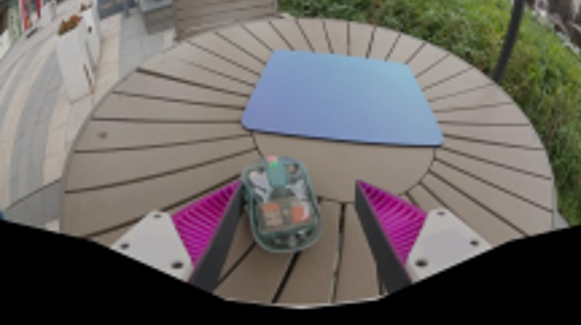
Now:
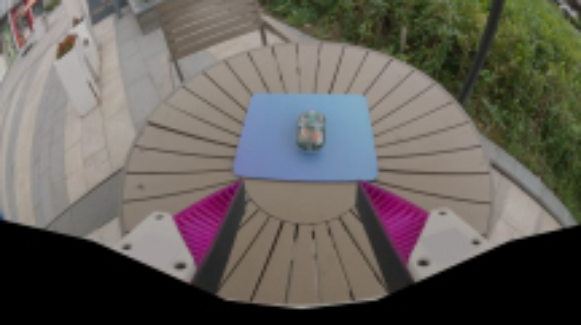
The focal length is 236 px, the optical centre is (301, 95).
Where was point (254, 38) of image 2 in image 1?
hidden
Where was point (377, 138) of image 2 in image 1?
[432, 103]
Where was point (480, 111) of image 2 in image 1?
hidden
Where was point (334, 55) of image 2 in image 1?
[366, 31]
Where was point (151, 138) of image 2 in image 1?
[138, 84]
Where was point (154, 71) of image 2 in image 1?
hidden
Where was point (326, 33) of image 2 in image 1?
hidden
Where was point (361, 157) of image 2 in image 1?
[418, 118]
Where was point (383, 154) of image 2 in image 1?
[441, 119]
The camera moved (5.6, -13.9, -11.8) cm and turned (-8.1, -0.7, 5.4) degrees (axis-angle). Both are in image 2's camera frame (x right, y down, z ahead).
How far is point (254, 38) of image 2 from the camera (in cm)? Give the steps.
In image 1: hidden, so can't triangulate
Estimated depth: about 223.5 cm
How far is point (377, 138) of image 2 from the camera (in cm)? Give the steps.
In image 1: (432, 103)
Lens distortion: too large to triangulate
Estimated depth: about 44.7 cm
